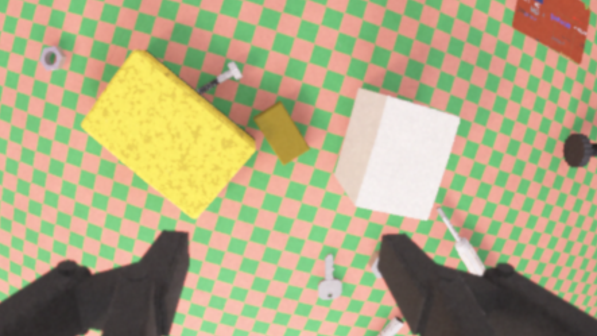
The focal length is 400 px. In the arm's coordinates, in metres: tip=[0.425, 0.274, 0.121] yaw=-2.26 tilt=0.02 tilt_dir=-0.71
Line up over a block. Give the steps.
Block: at (282, 132)
Where the gripper would land: (267, 136)
Gap right in the image ≈ 0.009 m
Gap up in the image ≈ 0.003 m
Image right, in the arm's axes = (cos(yaw), sin(yaw)) = (cos(-2.26), sin(-2.26)) = (-0.636, -0.772)
Image up, in the arm's axes = (-sin(yaw), cos(yaw)) = (0.772, -0.636)
Move = gap right × image right + gap up × image up = 0.009 × (-0.636, -0.772) + 0.003 × (0.772, -0.636) = (-0.003, -0.009) m
Target = tip + move = (0.425, 0.274) + (-0.003, -0.009) = (0.422, 0.265) m
Length of the move = √((-0.003)² + (-0.009)²) = 0.009 m
Lined up before the move (within 0.02 m)? 0.009 < 0.02, so yes
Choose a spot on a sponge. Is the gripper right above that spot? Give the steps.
Sponge: at (169, 132)
Where the gripper would land: (267, 136)
Gap right in the image ≈ -0.062 m
Gap up in the image ≈ 0.002 m
Image right, in the arm's axes = (cos(yaw), sin(yaw)) = (cos(-2.26), sin(-2.26)) = (-0.636, -0.772)
Image up, in the arm's axes = (-sin(yaw), cos(yaw)) = (0.772, -0.636)
Move = gap right × image right + gap up × image up = -0.062 × (-0.636, -0.772) + 0.002 × (0.772, -0.636) = (0.041, 0.047) m
Target = tip + move = (0.425, 0.274) + (0.041, 0.047) = (0.466, 0.321) m
Length of the move = √(0.041² + 0.047²) = 0.062 m
Lined up (within 0.02 m)? 0.062 ≥ 0.02, so no
